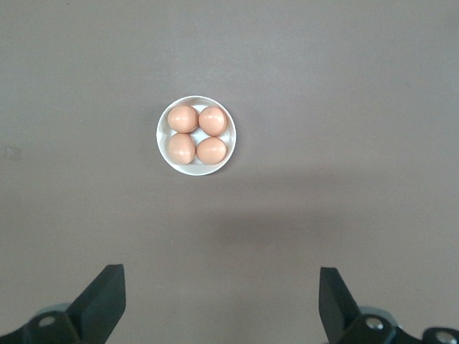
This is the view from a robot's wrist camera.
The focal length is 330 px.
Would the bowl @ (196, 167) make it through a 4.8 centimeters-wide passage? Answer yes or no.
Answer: no
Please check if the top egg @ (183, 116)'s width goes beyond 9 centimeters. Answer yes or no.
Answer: no
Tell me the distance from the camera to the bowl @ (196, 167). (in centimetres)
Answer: The depth is 51.0 centimeters.
